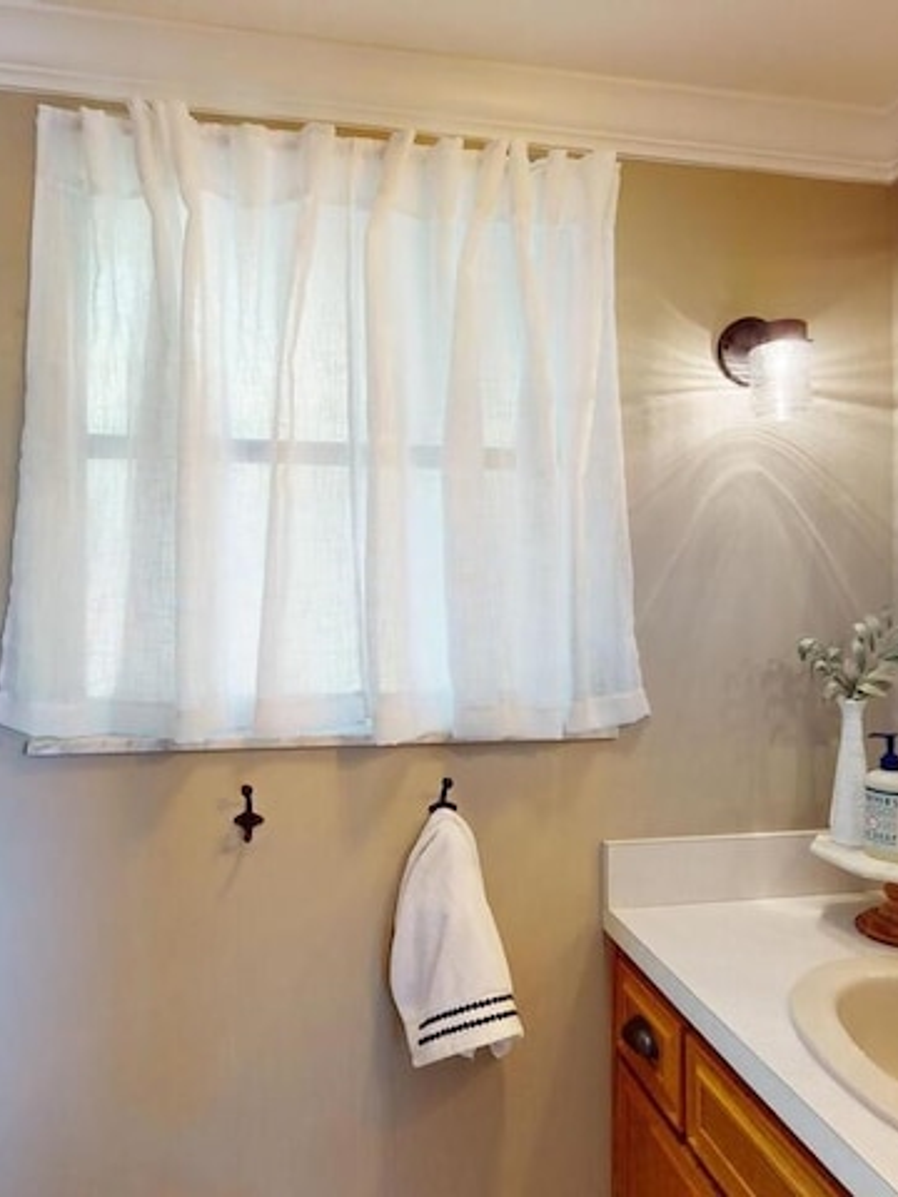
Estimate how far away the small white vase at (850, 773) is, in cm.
145.1
